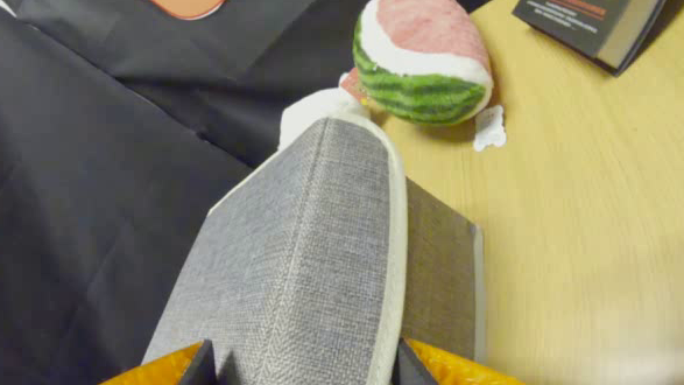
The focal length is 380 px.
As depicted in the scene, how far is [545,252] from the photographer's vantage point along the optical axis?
0.808 ft

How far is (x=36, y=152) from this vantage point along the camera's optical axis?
2.351 ft

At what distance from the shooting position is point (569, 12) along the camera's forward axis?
294 millimetres

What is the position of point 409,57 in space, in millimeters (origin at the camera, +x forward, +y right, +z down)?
(349, 69, -152)

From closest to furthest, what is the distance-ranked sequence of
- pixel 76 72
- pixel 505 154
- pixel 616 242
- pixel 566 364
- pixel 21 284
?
pixel 566 364 → pixel 616 242 → pixel 505 154 → pixel 21 284 → pixel 76 72

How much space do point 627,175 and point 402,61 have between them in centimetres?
24.6

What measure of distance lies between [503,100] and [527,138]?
8.4 cm

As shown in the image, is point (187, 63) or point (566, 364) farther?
point (187, 63)

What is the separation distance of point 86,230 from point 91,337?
12.66 inches

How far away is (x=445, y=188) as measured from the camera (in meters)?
0.39

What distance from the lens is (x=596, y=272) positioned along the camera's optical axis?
0.20m

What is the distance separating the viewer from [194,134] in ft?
3.20

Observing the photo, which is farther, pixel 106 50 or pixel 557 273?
pixel 106 50

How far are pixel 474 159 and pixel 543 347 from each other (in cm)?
23.9

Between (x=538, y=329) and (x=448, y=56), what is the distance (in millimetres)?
279

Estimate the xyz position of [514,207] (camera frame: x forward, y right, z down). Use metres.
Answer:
(0.300, 0.149, 0.016)

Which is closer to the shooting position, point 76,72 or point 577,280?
point 577,280

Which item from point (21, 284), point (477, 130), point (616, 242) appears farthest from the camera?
point (21, 284)

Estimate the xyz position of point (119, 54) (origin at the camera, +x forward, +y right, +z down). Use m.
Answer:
(0.820, -0.597, -0.426)

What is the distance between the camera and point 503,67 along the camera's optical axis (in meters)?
0.43

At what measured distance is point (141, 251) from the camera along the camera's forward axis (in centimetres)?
84.1

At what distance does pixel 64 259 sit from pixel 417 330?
0.91m

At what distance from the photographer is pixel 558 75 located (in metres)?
0.34
